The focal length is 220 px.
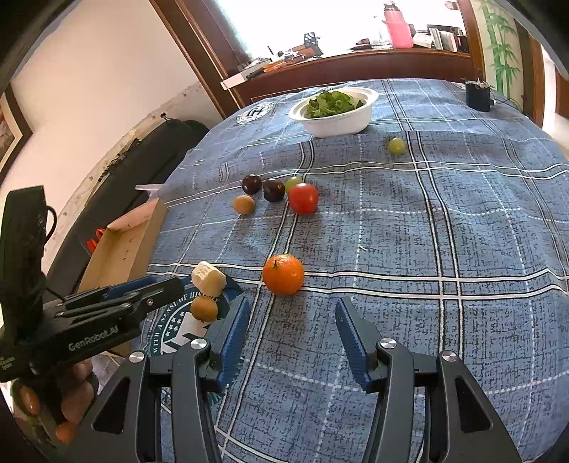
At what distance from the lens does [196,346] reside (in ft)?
0.232

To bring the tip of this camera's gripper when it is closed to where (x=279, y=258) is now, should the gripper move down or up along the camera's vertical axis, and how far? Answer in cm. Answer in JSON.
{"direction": "up", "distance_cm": 2.6}

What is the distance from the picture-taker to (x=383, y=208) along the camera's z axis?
0.653 ft

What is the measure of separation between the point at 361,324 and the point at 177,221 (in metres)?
0.353

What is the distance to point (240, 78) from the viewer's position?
2.776ft

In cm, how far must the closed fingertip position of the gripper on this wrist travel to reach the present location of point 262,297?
6.9

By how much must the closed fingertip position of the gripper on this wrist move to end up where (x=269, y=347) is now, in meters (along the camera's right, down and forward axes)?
(-0.018, 0.045, 0.032)

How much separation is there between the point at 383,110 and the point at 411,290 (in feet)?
1.149

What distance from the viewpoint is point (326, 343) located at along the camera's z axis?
14.6 cm

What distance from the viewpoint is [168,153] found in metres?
1.090

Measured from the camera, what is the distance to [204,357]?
68 millimetres

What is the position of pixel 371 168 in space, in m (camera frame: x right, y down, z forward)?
(0.097, -0.092, 0.239)

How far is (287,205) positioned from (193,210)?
18.6 cm

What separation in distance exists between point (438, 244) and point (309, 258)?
0.387 ft

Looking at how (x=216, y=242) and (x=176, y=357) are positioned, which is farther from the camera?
(x=216, y=242)

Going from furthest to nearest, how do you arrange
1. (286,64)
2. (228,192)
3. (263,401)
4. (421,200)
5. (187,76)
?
(187,76)
(286,64)
(228,192)
(421,200)
(263,401)

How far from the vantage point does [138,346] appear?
0.692ft

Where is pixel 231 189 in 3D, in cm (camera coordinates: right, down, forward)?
(-9.4, -8.9, 33.5)

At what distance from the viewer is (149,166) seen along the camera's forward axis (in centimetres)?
103.7

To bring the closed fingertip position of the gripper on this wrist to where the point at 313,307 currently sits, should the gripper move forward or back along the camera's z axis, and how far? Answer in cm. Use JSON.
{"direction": "forward", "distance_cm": 3.9}

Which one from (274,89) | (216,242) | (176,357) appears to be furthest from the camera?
(274,89)

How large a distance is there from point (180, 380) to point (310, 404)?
0.108 metres

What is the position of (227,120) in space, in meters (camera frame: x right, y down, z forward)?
(-0.213, -0.420, 0.634)

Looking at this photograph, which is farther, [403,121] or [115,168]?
[115,168]

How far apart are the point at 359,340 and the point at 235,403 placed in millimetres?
127

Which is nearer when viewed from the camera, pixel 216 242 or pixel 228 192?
pixel 216 242

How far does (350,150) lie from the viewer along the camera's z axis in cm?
27.8
